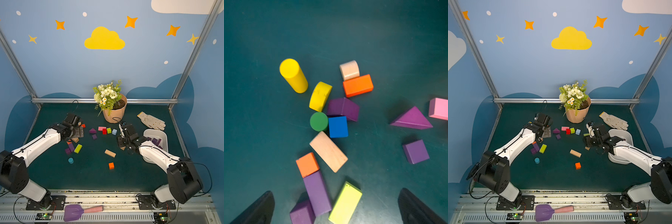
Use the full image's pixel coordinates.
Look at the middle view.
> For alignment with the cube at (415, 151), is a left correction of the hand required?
no
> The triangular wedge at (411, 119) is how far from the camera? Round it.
0.20 m
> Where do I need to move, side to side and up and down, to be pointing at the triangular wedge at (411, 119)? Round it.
0.12 m to the right; 0.00 m up
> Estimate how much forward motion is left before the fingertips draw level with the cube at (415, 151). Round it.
0.10 m
